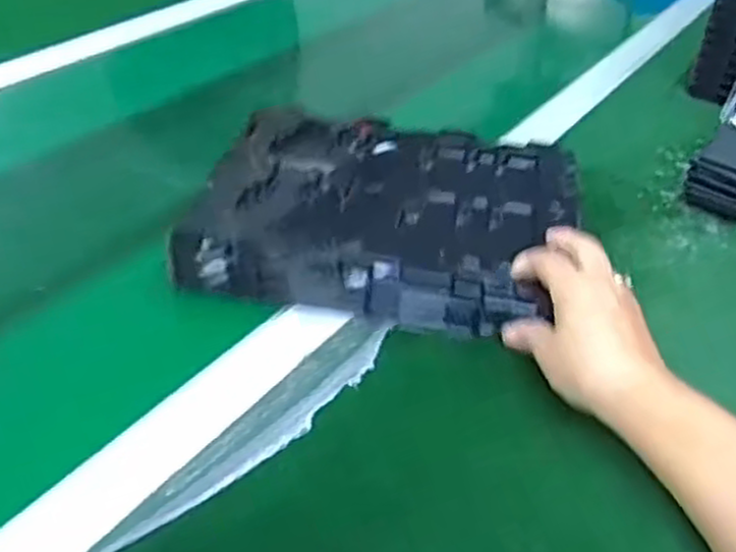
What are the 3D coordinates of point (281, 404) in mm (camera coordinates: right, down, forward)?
(-51, 78, 478)

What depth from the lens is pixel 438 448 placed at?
0.45 meters

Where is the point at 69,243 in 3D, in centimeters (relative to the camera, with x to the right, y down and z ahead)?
(-20.5, -2.0, 57.7)

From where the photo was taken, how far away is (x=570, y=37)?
1971 mm

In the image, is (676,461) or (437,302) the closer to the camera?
(676,461)

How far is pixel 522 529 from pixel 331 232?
0.25m

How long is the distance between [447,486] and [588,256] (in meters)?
0.17

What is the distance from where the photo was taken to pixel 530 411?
467mm

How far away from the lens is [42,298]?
1.814 ft

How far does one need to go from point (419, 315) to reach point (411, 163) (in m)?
0.17

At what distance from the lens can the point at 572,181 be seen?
2.106ft

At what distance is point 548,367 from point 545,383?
1.1 centimetres

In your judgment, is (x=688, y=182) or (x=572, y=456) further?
(x=688, y=182)

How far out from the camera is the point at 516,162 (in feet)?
2.18

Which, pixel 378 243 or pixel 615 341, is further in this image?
pixel 378 243

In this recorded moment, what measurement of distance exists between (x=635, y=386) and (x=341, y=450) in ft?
0.55

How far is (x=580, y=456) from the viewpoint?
1.463ft

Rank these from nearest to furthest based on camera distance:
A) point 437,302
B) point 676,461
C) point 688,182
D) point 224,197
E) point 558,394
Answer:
point 676,461 < point 558,394 < point 437,302 < point 224,197 < point 688,182

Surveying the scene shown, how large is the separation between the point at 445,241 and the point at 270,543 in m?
0.26

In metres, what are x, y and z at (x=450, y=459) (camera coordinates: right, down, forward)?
(0.047, 0.104, 0.443)

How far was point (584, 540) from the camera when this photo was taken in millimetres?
407

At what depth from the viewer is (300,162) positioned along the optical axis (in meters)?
0.65

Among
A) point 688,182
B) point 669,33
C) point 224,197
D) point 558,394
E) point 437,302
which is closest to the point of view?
point 558,394
